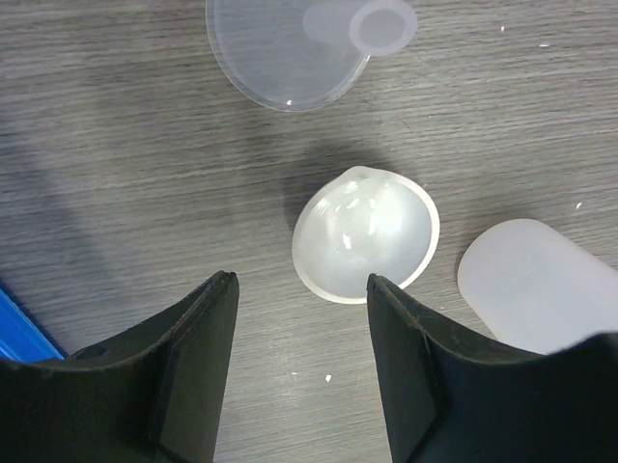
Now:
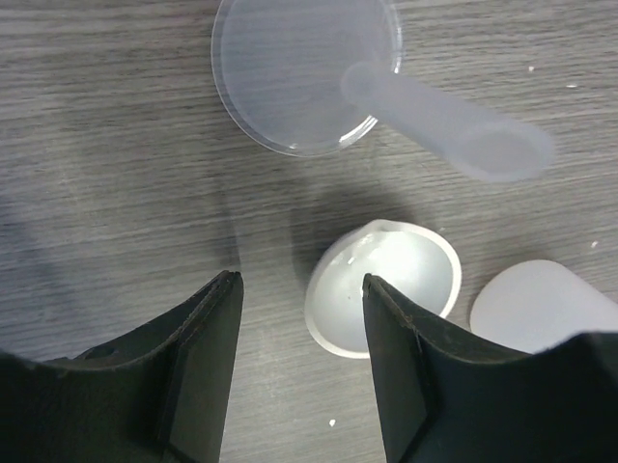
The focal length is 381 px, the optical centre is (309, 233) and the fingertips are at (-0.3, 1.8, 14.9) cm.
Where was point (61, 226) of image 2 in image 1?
[78, 173]
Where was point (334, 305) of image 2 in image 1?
[322, 252]
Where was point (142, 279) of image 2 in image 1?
[149, 225]
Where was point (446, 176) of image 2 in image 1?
[426, 132]
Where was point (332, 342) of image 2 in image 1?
[321, 287]
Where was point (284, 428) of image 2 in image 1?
[282, 381]
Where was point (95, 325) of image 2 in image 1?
[108, 269]
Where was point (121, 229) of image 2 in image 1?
[130, 177]
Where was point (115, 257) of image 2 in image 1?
[125, 203]
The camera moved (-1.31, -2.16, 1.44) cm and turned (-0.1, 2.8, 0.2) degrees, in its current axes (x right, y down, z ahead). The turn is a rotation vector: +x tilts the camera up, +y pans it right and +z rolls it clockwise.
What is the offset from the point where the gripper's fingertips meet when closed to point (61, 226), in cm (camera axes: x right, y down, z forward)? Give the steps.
Same point in image 1: (78, 173)
Lens distortion: small
Corrected for the turn = (78, 173) rotated by (0.1, -2.8, -0.2) degrees = (51, 171)
Parallax in y = 171 − 226 = -55 px
Pixels from centre = 171 − 233 = -62 px
Depth = (focal length × move down − pixels from centre × move ahead) / parallax = (381 × (-2.16) − (-62) × 1.44) / (-55) = (-822.96 − (-89.28)) / (-55) = -733.68 / (-55) = 13.3 cm
Right of the camera ≈ -8.8 cm
Down from the camera ≈ -0.3 cm
Offset = (right, down, depth) − fingertips = (-8.8, -0.3, 13.3) − (-0.3, 1.8, 14.9) = (-8.5, -2.1, -1.6) cm
If I closed now, would that point be between the fingertips? no
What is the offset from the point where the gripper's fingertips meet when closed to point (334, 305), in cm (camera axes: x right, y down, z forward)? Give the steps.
Same point in image 1: (322, 252)
Lens distortion: small
Corrected for the turn = (322, 252) rotated by (0.1, -2.8, -0.2) degrees = (303, 251)
Parallax in y = 251 − 305 = -54 px
Pixels from centre = 251 − 233 = 18 px
Depth = (focal length × move down − pixels from centre × move ahead) / parallax = (381 × (-2.16) − 18 × 1.44) / (-54) = (-822.96 − 25.92) / (-54) = -848.88 / (-54) = 15.7 cm
Right of the camera = (x − centre x) × depth / focal length = (334 − 309) × 15.7 / 381 = 1.0 cm
Down from the camera = (y − centre y) × depth / focal length = (305 − 233) × 15.7 / 381 = 3.0 cm
Offset = (right, down, depth) − fingertips = (1.0, 3.0, 15.7) − (-0.3, 1.8, 14.9) = (1.3, 1.2, 0.8) cm
If I closed now, would that point be between the fingertips? maybe
